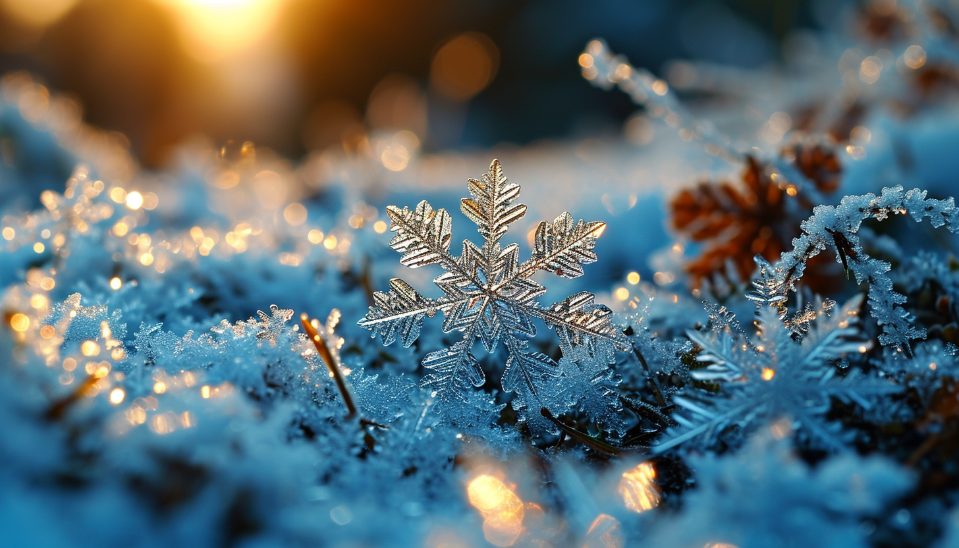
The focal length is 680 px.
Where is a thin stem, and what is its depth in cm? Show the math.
Location: (329, 363)
Edge pixels: (302, 314), (355, 413)
Apparent span = √((355 − 302)² + (413 − 314)²) = 112 px
Physical span ≈ 1.0 cm
Depth = focal length × physical span / apparent span = 680 × 1.0 / 112 = 6.1 cm
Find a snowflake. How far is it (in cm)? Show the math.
Location: (494, 295)
Edge pixels: (390, 243), (626, 348)
Apparent span = √((626 − 390)² + (348 − 243)²) = 258 px
Physical span ≈ 2.5 cm
Depth = focal length × physical span / apparent span = 680 × 2.5 / 258 = 6.6 cm
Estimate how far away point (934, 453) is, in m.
0.05
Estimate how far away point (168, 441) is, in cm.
4.5
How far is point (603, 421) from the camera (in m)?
0.06
